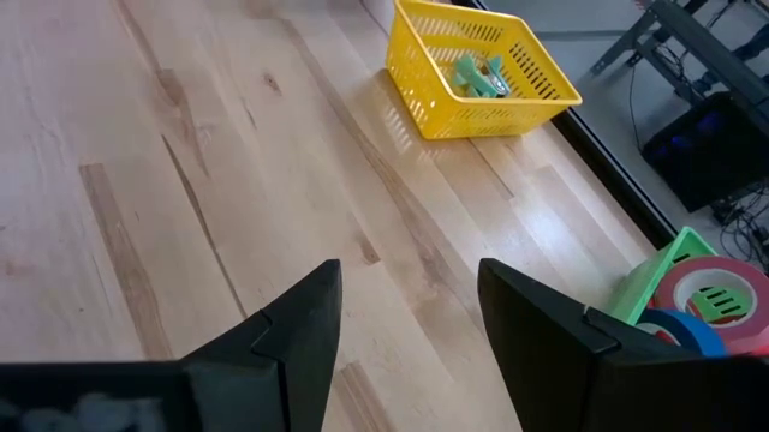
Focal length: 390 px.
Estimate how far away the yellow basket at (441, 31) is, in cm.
35.6
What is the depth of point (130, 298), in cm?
18.0
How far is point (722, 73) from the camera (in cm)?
221.5
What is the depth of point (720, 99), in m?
2.16
